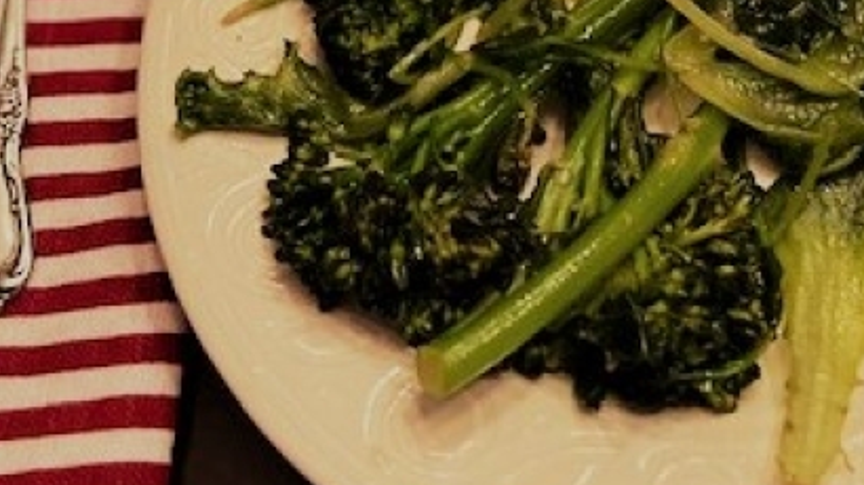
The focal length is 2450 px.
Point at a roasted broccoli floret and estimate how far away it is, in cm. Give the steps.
Pixel: (393, 235)
Endpoints: (266, 205), (521, 266)
Size in pixels = √((521 − 266)² + (266 − 205)²) = 262 px
Real size ≈ 5.1 cm
Distance = focal length × real size ÷ size in pixels = 2450 × 5.1 ÷ 262 = 47.7 cm
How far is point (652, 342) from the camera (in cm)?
47.0
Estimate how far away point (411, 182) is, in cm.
48.7
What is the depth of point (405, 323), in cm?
48.0
